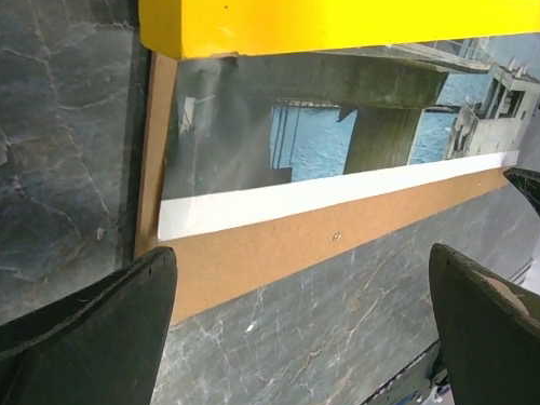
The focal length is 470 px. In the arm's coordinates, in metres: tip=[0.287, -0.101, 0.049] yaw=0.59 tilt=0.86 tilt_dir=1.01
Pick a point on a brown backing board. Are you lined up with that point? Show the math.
Brown backing board: at (233, 259)
Going straight down, the gripper lands at: (220, 207)
Gap right in the picture ≈ 0.003 m
Gap up in the picture ≈ -0.027 m
Picture right, in the arm's axes = (cos(yaw), sin(yaw)) = (cos(0.59), sin(0.59)) = (0.831, 0.556)
Picture up, in the arm's axes = (-sin(yaw), cos(yaw)) = (-0.556, 0.831)
Move = gap right × picture right + gap up × picture up = 0.003 × (0.831, 0.556) + (-0.027) × (-0.556, 0.831) = (0.018, -0.021) m
Target = tip + move = (0.287, -0.101) + (0.018, -0.021) = (0.305, -0.122) m
Distance to move = √(0.018² + (-0.021)²) = 0.028 m
Lined up (within 0.02 m)? 0.028 ≥ 0.02, so no
